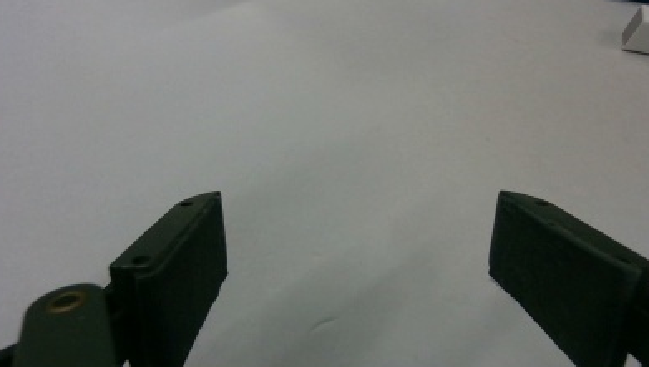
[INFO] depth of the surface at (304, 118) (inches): 7.3
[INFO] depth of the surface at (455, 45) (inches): 8.8
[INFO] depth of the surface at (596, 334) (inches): 2.6
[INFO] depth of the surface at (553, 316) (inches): 3.0
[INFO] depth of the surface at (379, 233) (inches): 5.8
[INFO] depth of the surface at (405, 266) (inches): 5.5
